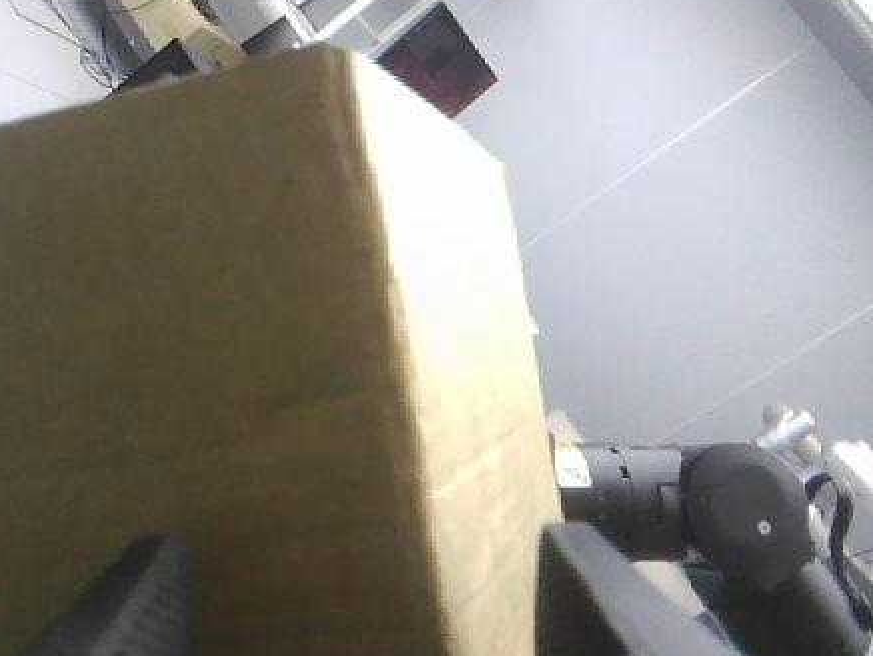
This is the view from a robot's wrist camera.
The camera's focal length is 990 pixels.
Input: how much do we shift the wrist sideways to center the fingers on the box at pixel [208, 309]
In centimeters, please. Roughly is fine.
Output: 2 centimeters to the left, roughly.
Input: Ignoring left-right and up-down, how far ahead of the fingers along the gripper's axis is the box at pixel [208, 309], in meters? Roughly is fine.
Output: 0.01 meters forward.
